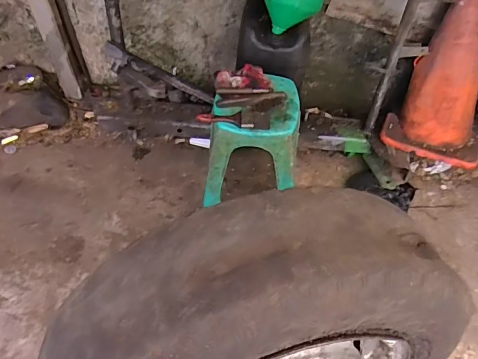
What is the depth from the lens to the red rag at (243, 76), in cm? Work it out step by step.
Edge pixels: (214, 81), (270, 81)
Physical span across the line of sight: about 16.6 cm
Span in pixels = 270 - 214 = 56 px
Focal length: about 430 px
Depth = focal length * physical span / span in pixels = 430 * 16.6 / 56 = 127.5 cm
